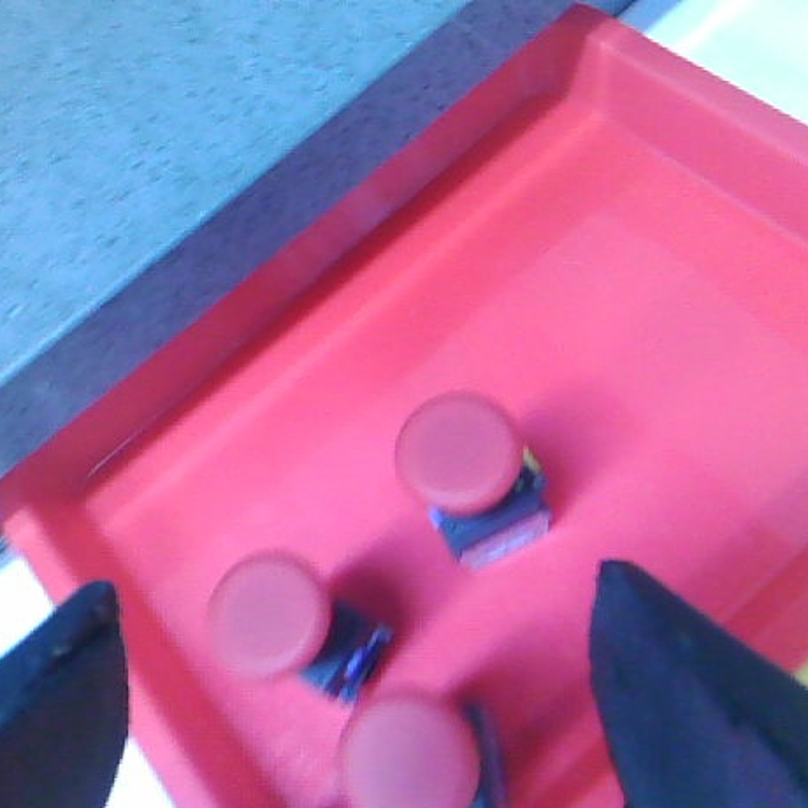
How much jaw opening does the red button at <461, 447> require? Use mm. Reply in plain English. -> From the image, the width of the red button at <461, 447> is estimated at 37 mm.
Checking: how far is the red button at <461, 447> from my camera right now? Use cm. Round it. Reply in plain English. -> Looking through the camera, the red button at <461, 447> is about 26 cm away.
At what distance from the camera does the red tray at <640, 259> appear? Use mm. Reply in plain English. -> The camera is separated from the red tray at <640, 259> by 346 mm.
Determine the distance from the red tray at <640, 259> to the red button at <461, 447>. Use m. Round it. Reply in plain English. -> From the red tray at <640, 259> to the red button at <461, 447> it is 0.14 m.
